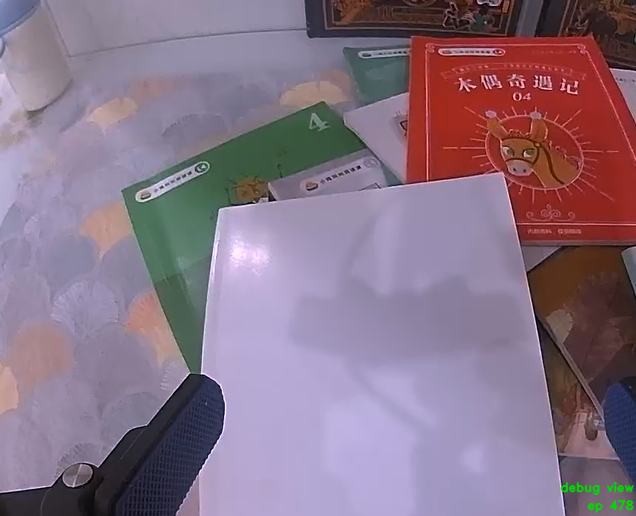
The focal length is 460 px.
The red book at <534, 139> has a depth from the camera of twenty-seven centimetres.
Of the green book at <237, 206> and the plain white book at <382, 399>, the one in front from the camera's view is the plain white book.
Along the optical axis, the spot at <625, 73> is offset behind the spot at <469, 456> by twelve centimetres.
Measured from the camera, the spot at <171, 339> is twenty-five centimetres away.
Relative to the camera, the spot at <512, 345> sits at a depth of nineteen centimetres.
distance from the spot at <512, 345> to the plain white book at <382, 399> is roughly six centimetres
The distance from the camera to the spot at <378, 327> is twenty-two centimetres.
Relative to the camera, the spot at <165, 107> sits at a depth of thirty-seven centimetres.
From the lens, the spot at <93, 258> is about twenty-nine centimetres away.
